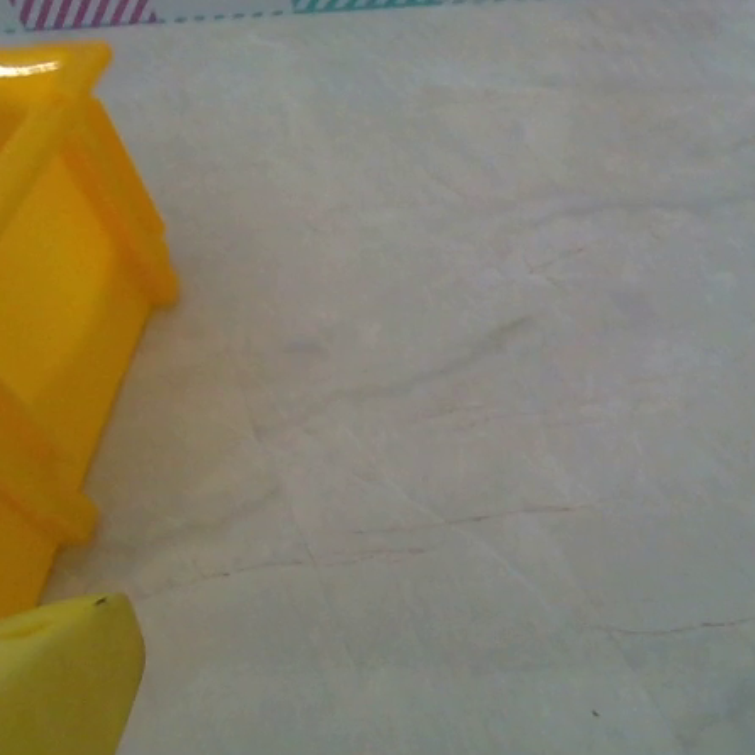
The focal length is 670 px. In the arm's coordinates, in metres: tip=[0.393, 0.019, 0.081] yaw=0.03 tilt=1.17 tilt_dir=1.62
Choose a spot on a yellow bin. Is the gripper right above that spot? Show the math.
Yellow bin: pixel (48, 261)
Where the gripper would land: (486, 740)
Error right in the image ≈ -0.111 m
Error up in the image ≈ 0.101 m
Image right, in the arm's axes = (cos(yaw), sin(yaw)) = (cos(0.03), sin(0.03)) = (1.000, 0.030)
Image up, in the arm's axes = (-sin(yaw), cos(yaw)) = (-0.030, 1.000)
Move = error right × image right + error up × image up = -0.111 × (1.000, 0.030) + 0.101 × (-0.030, 1.000) = (-0.114, 0.098) m
New position = tip + move = (0.393, 0.019) + (-0.114, 0.098) = (0.279, 0.117) m
Length of the move = √((-0.114)² + 0.098²) = 0.150 m
Lined up (within 0.02 m)? 0.150 ≥ 0.02, so no
